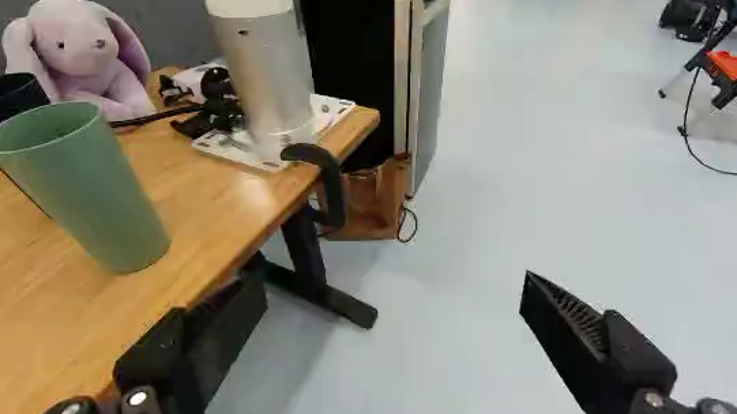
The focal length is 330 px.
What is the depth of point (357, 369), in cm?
95.3
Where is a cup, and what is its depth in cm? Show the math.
Position in the image: (78, 183)
Edge pixels: (50, 219), (120, 148)
Apparent span = √((120 - 50)² + (219 - 148)²) = 100 px
True span ≈ 8.8 cm
Distance from the camera = focal length · true span / apparent span = 330 · 8.8 / 100 = 29.0 cm
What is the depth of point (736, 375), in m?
0.950
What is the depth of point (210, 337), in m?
0.129
